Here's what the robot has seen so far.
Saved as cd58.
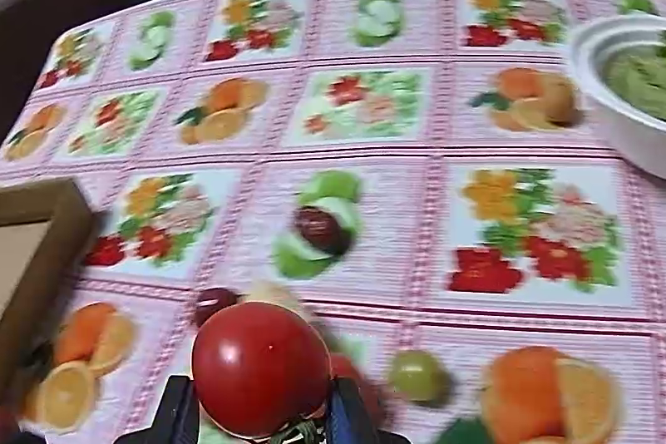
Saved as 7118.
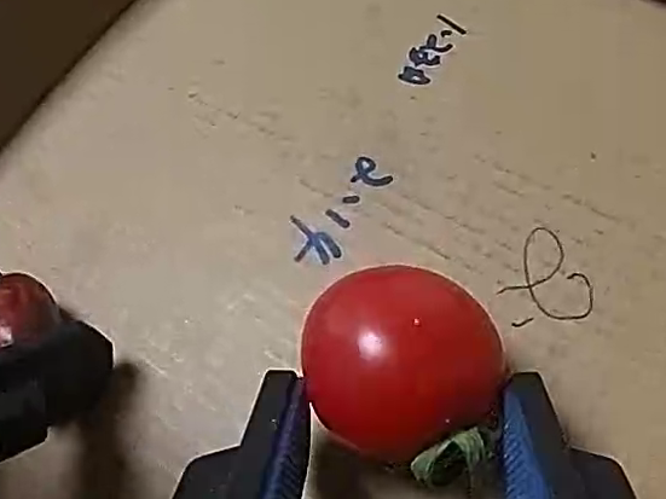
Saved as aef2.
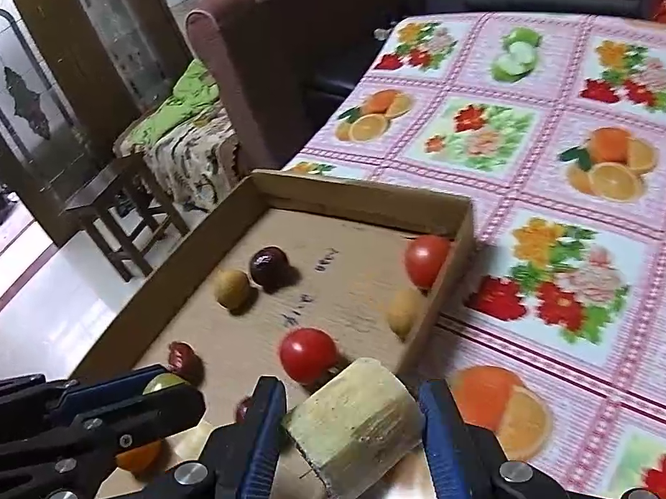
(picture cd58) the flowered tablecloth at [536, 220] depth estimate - 245 millimetres.
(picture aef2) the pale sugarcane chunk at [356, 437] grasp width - 31 millimetres.
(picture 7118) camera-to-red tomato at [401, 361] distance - 107 millimetres.
